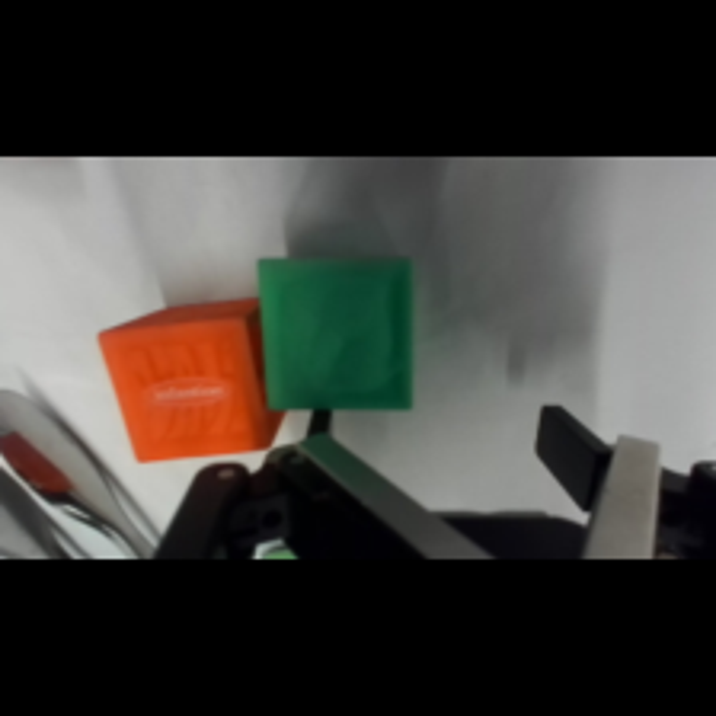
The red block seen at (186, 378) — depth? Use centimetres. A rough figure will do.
Approximately 14 cm.
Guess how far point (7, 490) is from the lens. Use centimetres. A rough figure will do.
Approximately 21 cm.
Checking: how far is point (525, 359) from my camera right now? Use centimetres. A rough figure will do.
Approximately 19 cm.
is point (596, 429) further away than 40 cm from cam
No.
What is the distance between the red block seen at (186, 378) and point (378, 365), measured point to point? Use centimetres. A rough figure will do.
Approximately 7 cm.
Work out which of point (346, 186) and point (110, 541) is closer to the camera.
Point (346, 186).
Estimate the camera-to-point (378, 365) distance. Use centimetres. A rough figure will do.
Approximately 13 cm.
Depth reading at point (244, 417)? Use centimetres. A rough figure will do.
Approximately 14 cm.
